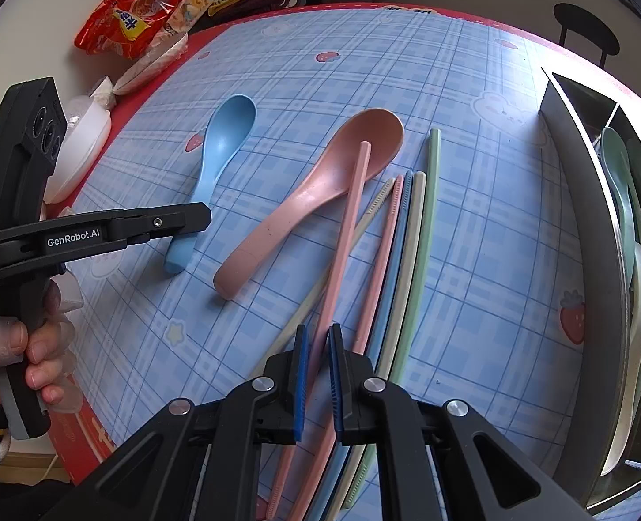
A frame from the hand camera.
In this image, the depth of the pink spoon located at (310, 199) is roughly 14.2 cm.
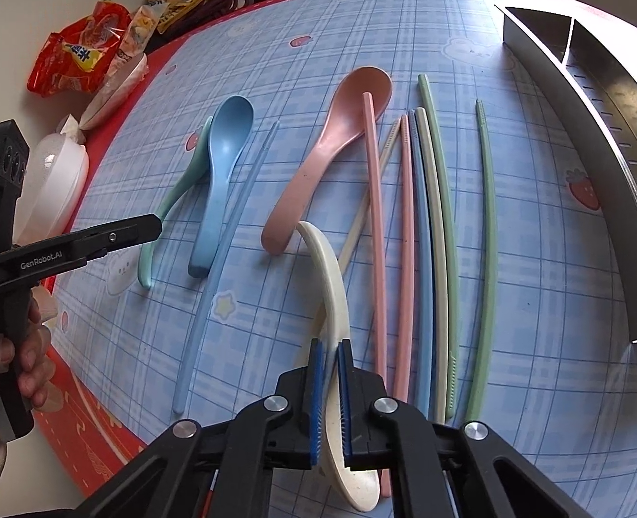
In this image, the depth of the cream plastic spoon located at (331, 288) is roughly 13.5 cm.
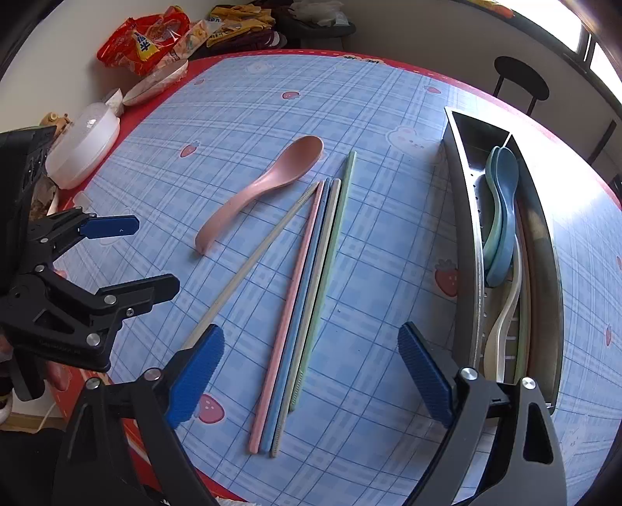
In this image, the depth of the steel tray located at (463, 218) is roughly 15.7 cm.
